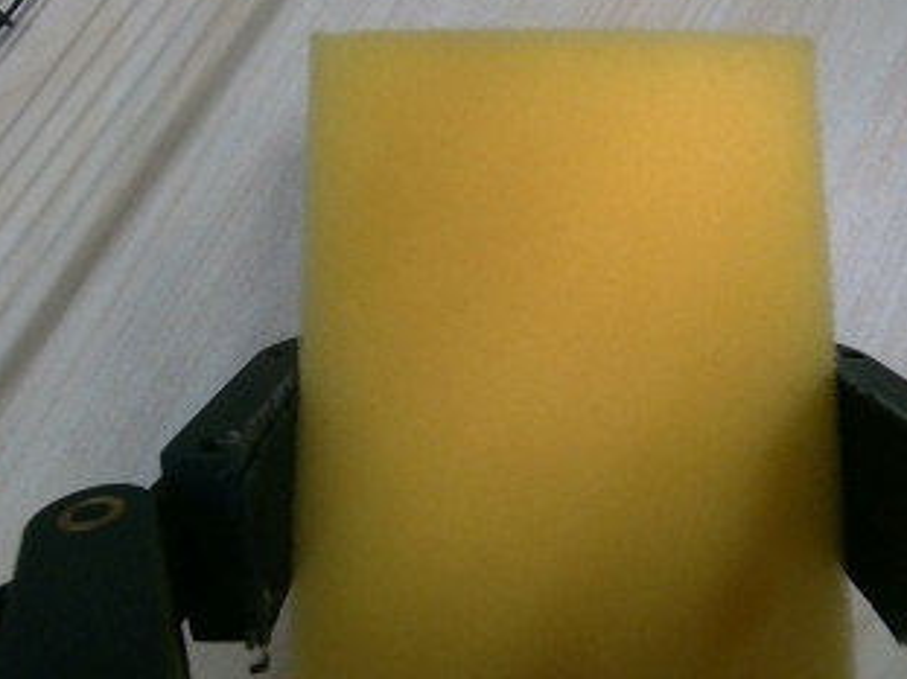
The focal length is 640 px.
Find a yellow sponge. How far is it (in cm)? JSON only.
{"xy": [570, 491], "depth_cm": 7.4}
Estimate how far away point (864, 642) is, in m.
0.091
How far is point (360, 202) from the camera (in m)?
0.076
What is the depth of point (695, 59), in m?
0.078
